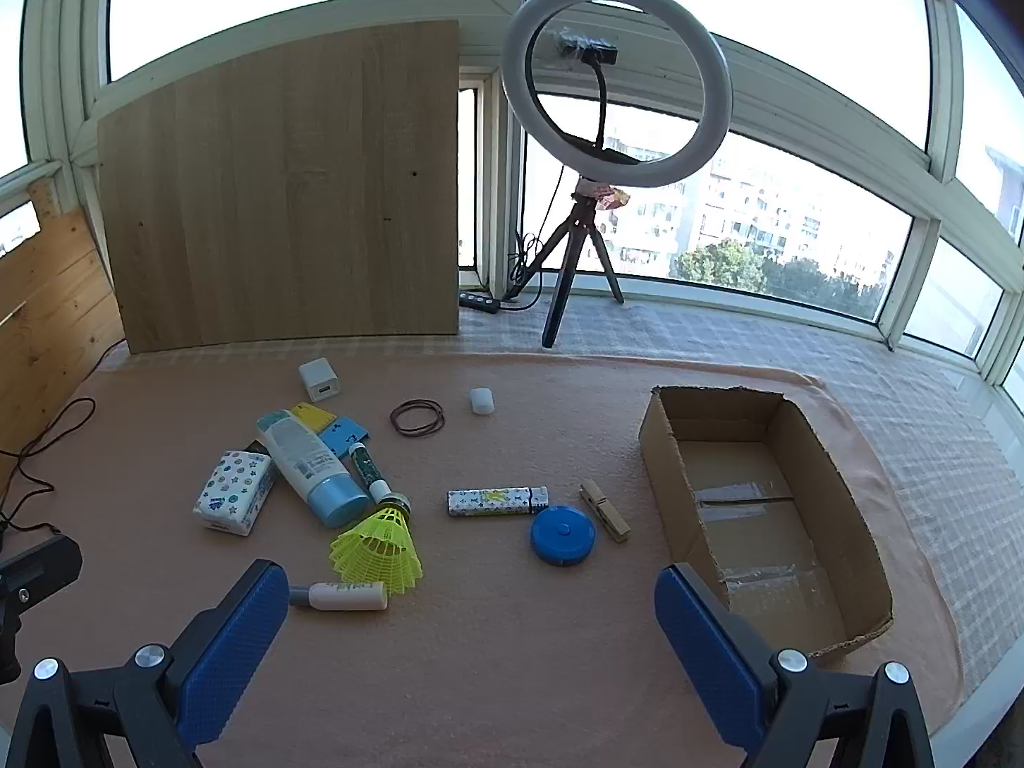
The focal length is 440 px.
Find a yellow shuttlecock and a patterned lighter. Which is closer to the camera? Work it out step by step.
Yellow shuttlecock: at (379, 543), depth ~ 28.1 cm
Patterned lighter: at (497, 500), depth ~ 34.8 cm
Compare the depths: 28.1 < 34.8
Closer: yellow shuttlecock
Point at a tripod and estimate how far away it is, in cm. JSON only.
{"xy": [576, 229], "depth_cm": 48.7}
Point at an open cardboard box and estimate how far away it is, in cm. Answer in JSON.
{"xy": [761, 506], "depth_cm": 34.0}
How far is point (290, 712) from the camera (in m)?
0.229
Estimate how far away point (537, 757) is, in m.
0.214
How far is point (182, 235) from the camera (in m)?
0.460
